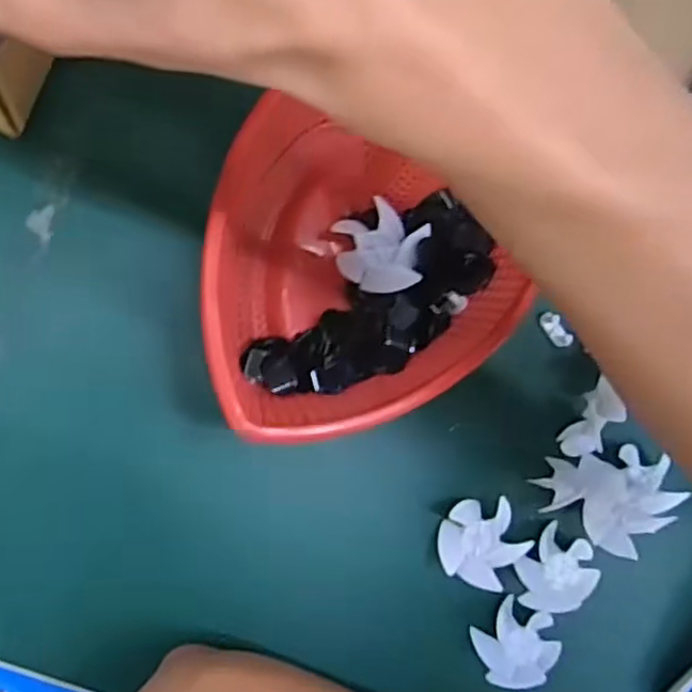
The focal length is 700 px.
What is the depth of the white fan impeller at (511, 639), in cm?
33.3
